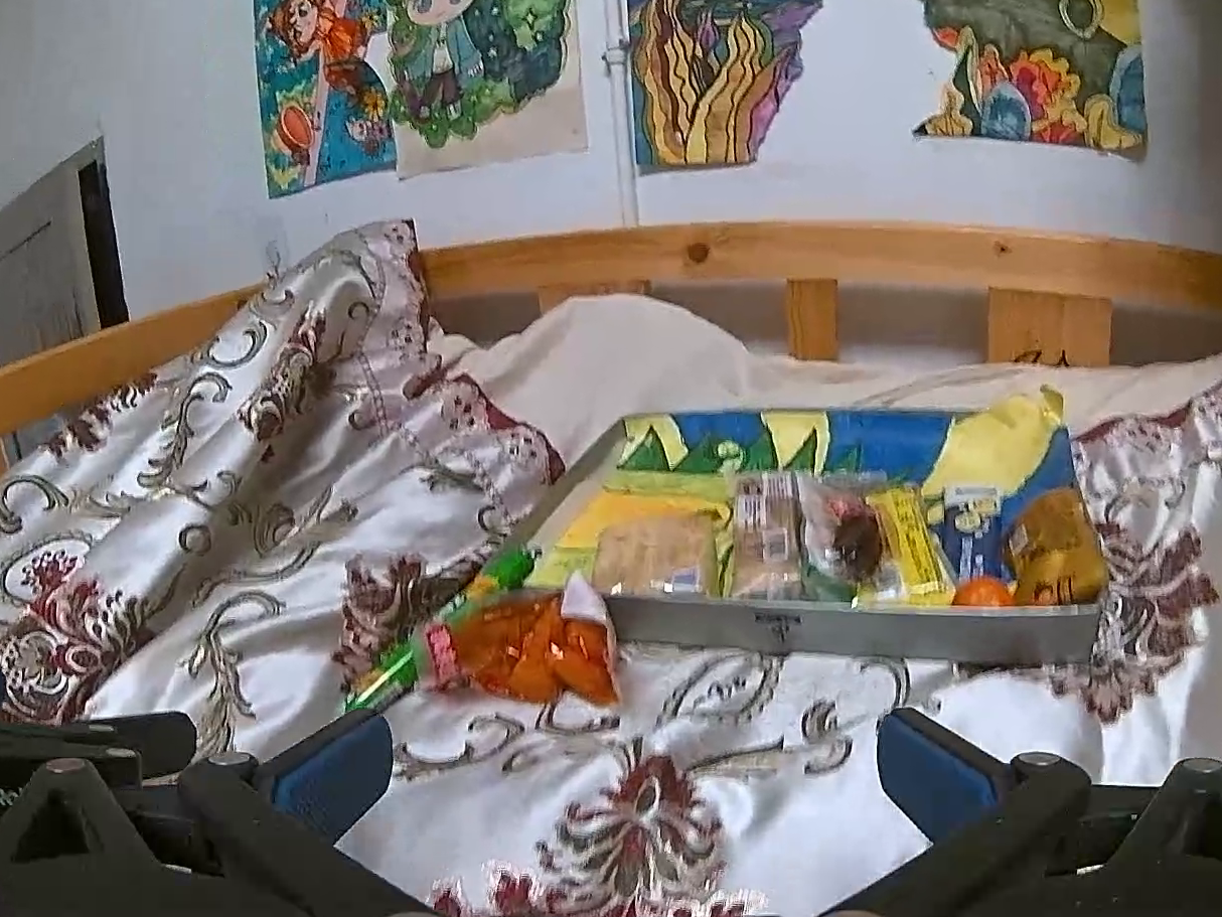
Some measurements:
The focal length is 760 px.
Query: please estimate depth for the orange snack packet located at column 527, row 645
Result: Approx. 15.3 in.
Query: Estimate the orange snack packet located at column 527, row 645's real width, not how big it looks in the image.
Result: Approx. 2.2 in.
Query: From end to end, how long is the orange snack packet located at column 527, row 645?
Result: Approx. 4.0 in.
